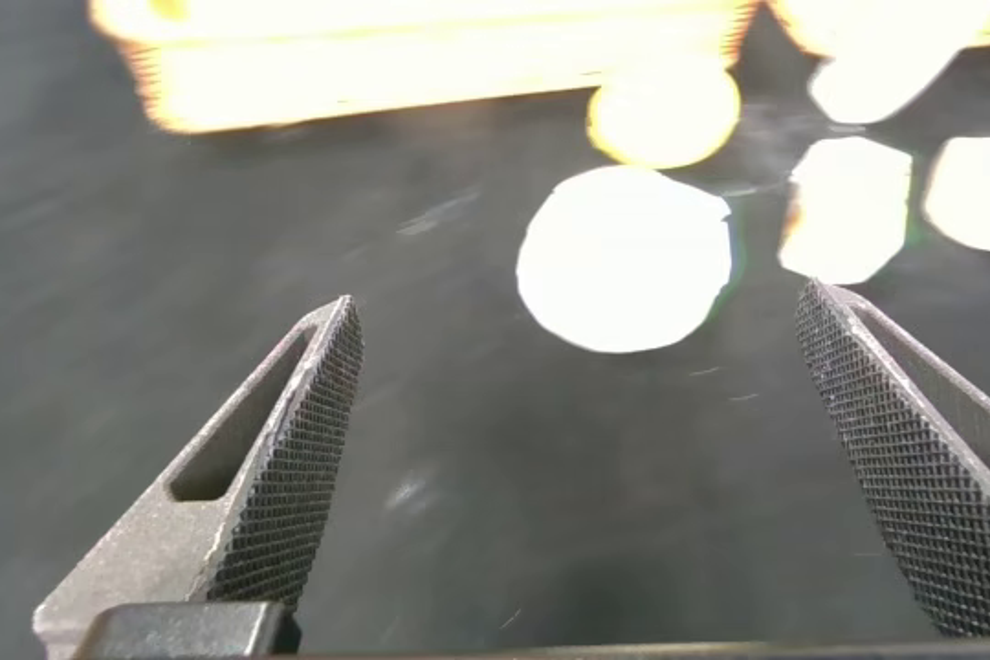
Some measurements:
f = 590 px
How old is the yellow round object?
I can't tell its age from the photo.
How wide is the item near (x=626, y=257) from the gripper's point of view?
My estimate is 11.9 centimetres.
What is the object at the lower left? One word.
Gripper
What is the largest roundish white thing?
Unclear; an overexposed blob
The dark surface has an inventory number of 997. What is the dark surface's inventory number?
997
